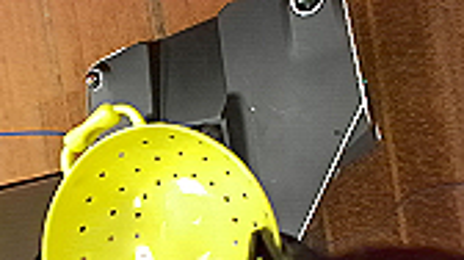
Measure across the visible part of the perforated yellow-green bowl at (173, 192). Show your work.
Real size ≈ 10.2 cm
Edges: (56, 192), (263, 192)
Size in the image = 263 - 56 = 207 px
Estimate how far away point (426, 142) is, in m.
0.583
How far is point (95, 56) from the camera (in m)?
1.011
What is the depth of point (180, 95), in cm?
55.5
